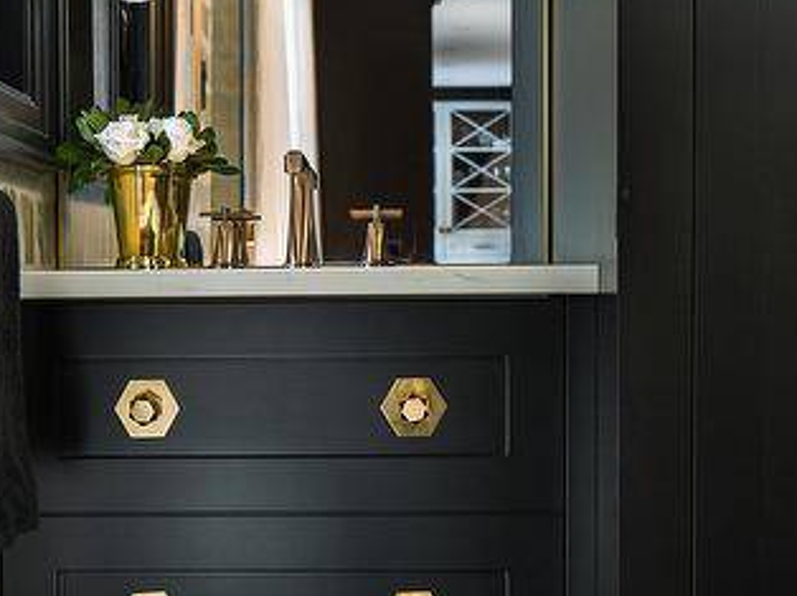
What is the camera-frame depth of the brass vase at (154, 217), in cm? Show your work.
Opposite edges: (149, 164), (149, 270)
Physical span across the line of sight ~ 15.6 cm
Span in the image = 270 - 164 = 106 px
Focal length ~ 1360 px
Depth = focal length * physical span / span in the image = 1360 * 15.6 / 106 = 200.2 cm
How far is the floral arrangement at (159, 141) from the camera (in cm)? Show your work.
Opposite edges: (59, 149), (220, 142)
Physical span across the line of sight ~ 23.3 cm
Span in the image = sqrt((220 - 59)**2 + (149 - 142)**2) = 161 px
Depth = focal length * physical span / span in the image = 1360 * 23.3 / 161 = 196.8 cm
